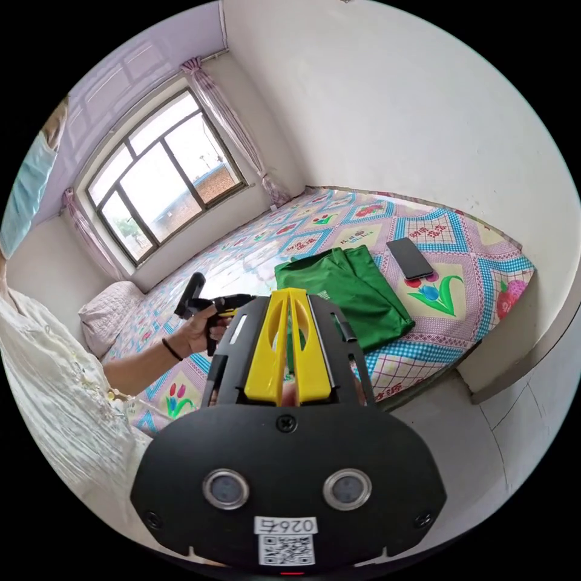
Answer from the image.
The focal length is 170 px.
distance from camera to the dark phone in centimeters? Answer in a sentence.
Along the camera's viewing axis, the dark phone is 41.3 cm out.
Could you work out the distance between the spot at pixel (353, 321) and the spot at pixel (170, 186) in centimeters? Answer in a sentence.
The distance of the spot at pixel (353, 321) from the spot at pixel (170, 186) is about 269.3 cm.
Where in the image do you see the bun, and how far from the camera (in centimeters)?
This photo doesn't show any bun.
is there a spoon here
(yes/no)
No.
